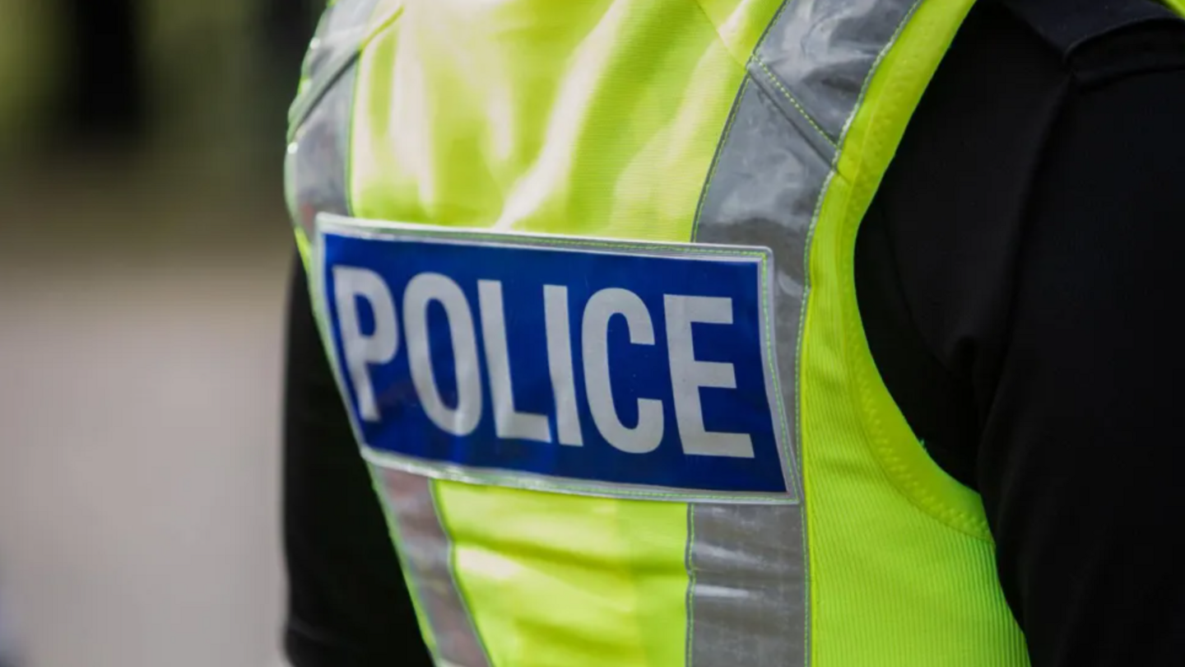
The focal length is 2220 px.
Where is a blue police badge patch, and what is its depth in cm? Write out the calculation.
Pixel: (558, 361)
Edge pixels: (320, 314), (783, 403)
Span in the image = √((783 - 320)² + (403 - 314)²) = 471 px
Actual span ≈ 27.0 cm
Depth = focal length · actual span / span in the image = 2220 · 27.0 / 471 = 127.3 cm
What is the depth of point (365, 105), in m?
1.350
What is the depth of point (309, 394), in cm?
147.0
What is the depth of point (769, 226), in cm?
118.4
